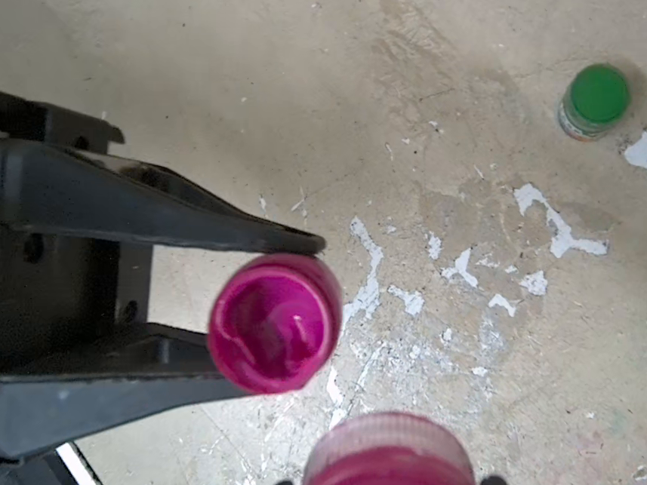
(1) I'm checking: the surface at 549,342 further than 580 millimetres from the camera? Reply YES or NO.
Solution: NO.
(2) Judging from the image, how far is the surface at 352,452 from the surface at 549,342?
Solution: 240 millimetres.
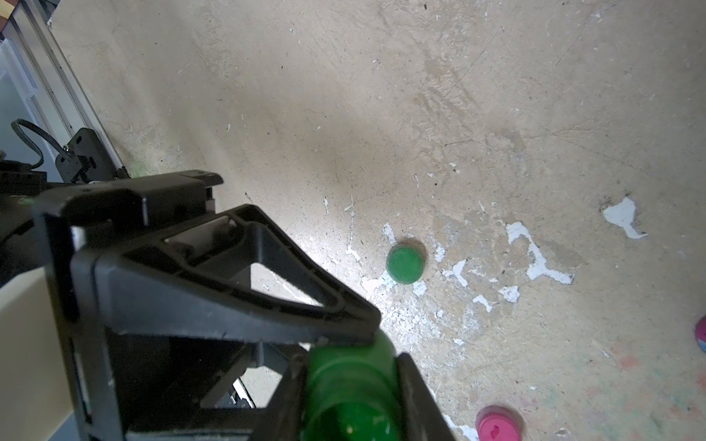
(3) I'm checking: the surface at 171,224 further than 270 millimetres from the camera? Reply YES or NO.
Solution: NO.
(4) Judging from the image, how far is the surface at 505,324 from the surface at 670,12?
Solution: 248 millimetres.
